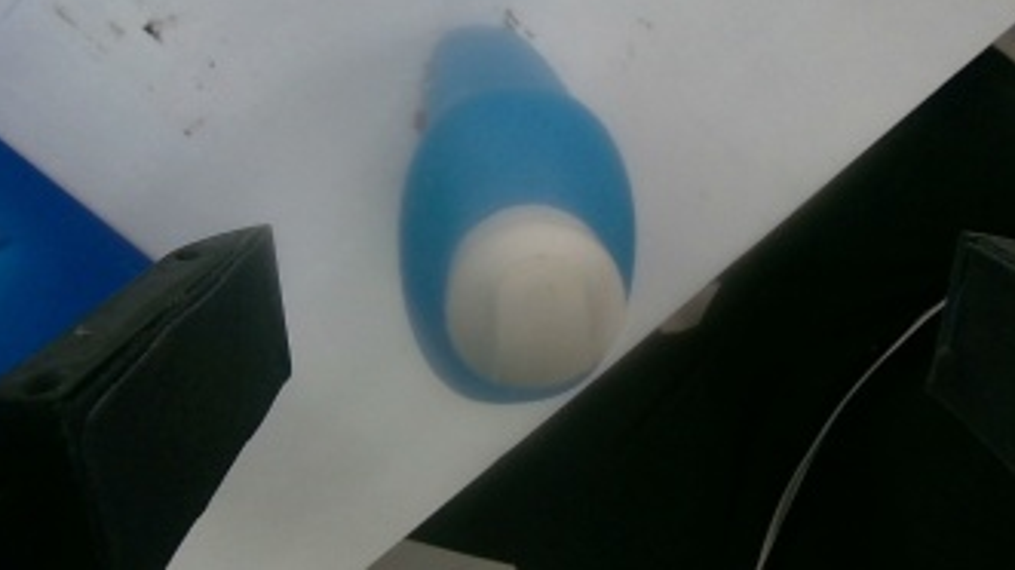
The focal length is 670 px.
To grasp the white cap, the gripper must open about 3.2 centimetres.
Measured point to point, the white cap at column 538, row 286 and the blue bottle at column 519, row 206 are 1.7 centimetres apart.
